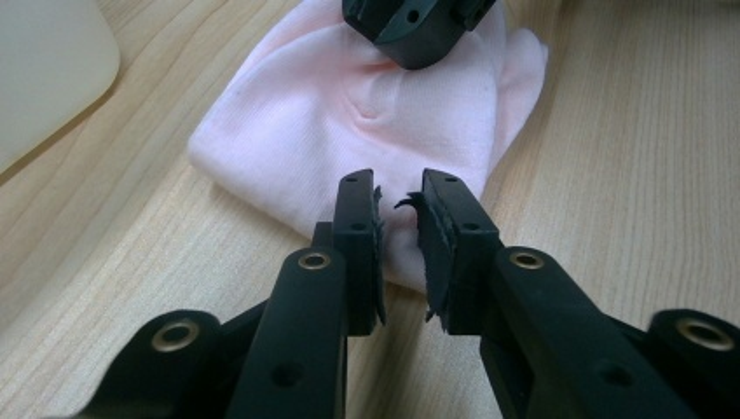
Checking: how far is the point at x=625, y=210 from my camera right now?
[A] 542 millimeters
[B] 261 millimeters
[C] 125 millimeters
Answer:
[C] 125 millimeters
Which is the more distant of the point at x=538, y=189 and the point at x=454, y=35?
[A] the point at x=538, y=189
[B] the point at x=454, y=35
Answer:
[A] the point at x=538, y=189
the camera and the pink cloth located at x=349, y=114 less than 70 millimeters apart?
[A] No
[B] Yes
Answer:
[A] No
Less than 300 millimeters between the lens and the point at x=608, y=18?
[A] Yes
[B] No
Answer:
[A] Yes
